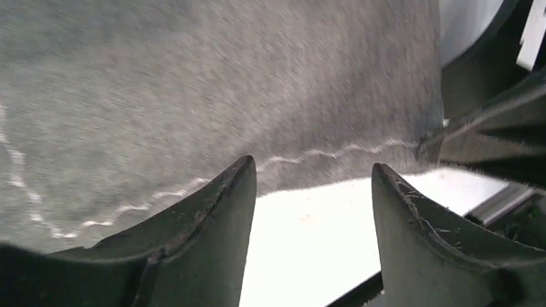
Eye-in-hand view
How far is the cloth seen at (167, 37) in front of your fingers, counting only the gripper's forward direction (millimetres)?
roughly 70 mm
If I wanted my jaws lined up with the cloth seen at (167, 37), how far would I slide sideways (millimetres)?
69 mm left
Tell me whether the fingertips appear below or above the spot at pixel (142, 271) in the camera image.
above
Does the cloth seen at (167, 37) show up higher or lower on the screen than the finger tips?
higher
